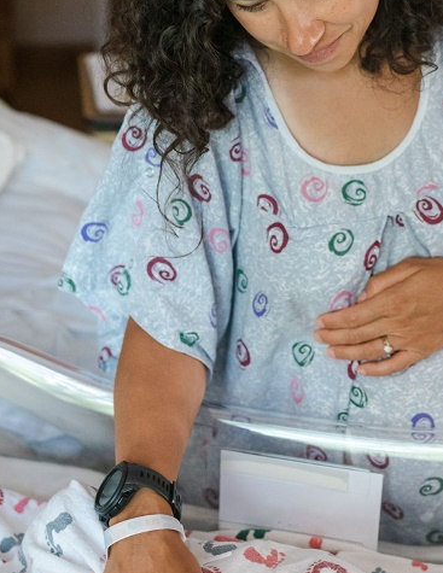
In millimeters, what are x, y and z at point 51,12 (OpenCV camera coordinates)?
(-713, -1148, 4744)

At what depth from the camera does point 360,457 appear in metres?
1.25

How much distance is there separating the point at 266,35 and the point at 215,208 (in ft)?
0.63

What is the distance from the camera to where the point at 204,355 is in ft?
3.90

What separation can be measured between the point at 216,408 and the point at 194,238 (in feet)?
0.72

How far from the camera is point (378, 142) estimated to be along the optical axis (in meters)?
1.20

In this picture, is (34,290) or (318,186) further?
(34,290)

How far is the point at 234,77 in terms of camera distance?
3.81ft

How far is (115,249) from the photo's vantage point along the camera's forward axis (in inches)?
48.0

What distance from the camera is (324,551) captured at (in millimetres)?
1167

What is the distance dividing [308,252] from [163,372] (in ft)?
0.64

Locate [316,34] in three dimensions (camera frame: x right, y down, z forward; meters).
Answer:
(0.09, -0.23, 1.03)

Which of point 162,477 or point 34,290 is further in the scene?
point 34,290

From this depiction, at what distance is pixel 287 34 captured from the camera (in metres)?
1.04

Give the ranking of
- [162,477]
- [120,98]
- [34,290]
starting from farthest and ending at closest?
1. [34,290]
2. [120,98]
3. [162,477]

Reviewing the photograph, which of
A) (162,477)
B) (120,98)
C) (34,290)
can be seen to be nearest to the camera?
(162,477)

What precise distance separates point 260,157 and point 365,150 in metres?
0.11

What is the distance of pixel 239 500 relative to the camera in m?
1.25

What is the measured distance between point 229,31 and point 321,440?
45 cm

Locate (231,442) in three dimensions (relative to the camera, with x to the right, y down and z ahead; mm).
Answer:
(11, 172, 1269)

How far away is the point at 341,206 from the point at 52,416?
447 millimetres

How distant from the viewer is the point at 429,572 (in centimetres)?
119
